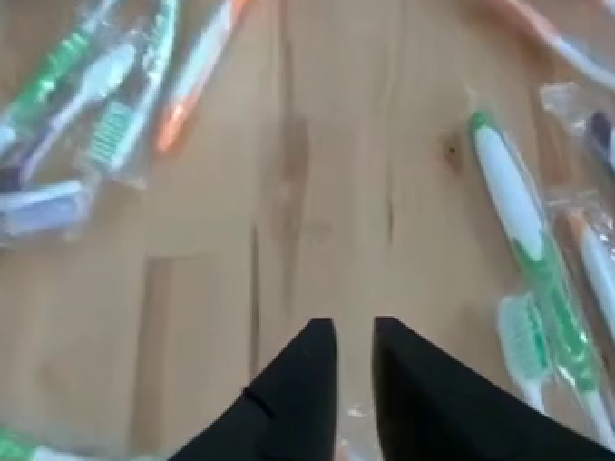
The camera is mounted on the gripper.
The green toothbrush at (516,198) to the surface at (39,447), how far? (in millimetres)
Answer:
201
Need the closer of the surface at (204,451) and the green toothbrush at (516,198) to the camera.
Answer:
surface at (204,451)
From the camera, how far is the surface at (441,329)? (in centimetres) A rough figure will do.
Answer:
22
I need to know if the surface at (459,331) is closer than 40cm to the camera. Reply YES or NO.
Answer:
YES
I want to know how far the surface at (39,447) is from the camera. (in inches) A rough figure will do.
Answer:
8
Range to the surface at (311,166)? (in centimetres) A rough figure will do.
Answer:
25
